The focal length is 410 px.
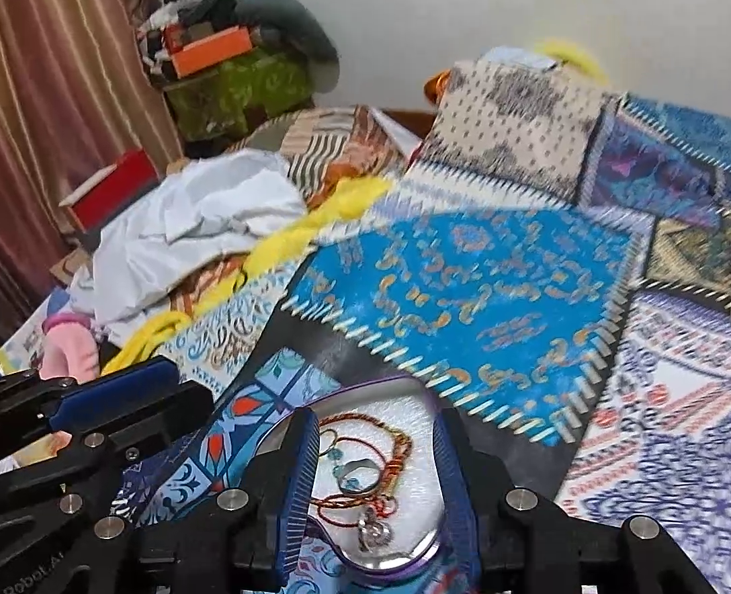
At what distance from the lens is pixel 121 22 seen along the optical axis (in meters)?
1.198

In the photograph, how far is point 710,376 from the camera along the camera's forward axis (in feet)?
0.621

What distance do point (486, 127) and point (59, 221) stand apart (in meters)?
1.584

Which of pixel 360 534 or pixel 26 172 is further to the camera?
pixel 26 172

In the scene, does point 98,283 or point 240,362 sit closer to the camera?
point 240,362

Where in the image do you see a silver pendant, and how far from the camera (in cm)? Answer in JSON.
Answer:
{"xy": [373, 531], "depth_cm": 16.0}

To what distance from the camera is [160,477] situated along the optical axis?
229 mm

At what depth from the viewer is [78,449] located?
0.097 m

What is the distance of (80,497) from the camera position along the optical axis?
7.8cm

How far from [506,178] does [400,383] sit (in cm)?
36.1

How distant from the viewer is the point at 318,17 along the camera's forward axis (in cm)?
138.5

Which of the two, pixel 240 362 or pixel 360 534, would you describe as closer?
pixel 360 534

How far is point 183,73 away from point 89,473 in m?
1.472

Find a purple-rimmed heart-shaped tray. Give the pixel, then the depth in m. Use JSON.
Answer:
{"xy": [384, 561], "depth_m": 0.146}

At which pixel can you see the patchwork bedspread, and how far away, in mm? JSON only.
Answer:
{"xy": [465, 285], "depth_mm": 285}

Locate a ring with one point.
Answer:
[356, 470]

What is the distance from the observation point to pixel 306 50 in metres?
1.417

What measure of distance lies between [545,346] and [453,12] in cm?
136.5

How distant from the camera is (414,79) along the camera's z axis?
1.415m

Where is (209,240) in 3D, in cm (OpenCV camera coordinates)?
(-25.4, -9.3, 64.1)

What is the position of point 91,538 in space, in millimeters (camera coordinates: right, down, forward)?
(-55, 47, 59)
